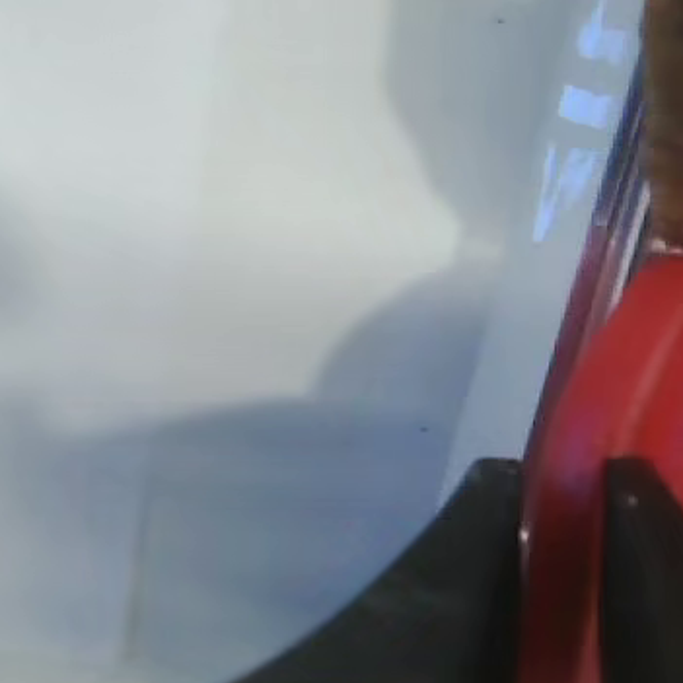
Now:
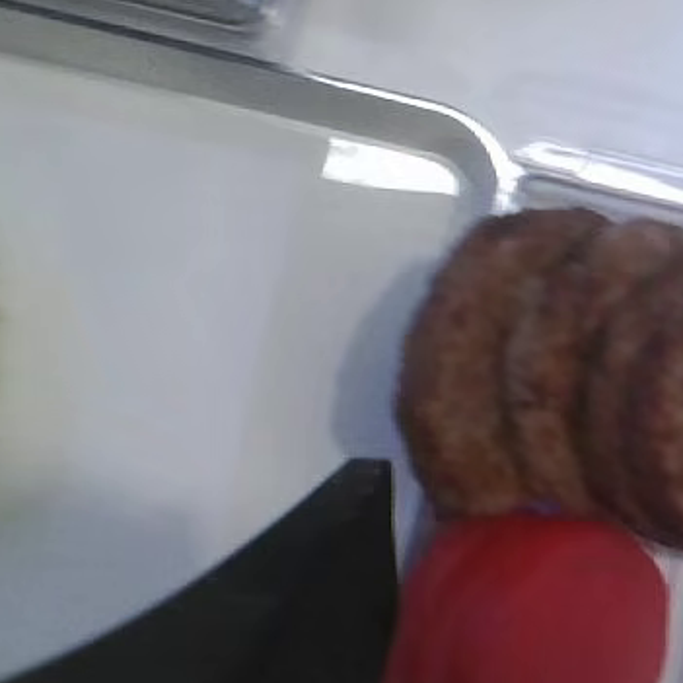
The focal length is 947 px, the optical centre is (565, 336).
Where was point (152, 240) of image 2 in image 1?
out of view
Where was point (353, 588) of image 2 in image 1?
on the gripper
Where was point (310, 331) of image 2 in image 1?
out of view
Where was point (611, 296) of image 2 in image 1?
out of view
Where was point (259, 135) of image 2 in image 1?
out of view
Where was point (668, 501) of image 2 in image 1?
out of view
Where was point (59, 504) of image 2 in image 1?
out of view
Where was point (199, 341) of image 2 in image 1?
out of view
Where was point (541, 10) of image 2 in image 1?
out of view
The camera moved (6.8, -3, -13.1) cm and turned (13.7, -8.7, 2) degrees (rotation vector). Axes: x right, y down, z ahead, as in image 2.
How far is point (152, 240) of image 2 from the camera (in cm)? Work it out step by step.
In image 1: out of view, so can't triangulate
Depth: about 30.4 cm
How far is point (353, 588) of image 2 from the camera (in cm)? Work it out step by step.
In image 1: it moves with the camera, so can't triangulate
Depth: about 10.1 cm
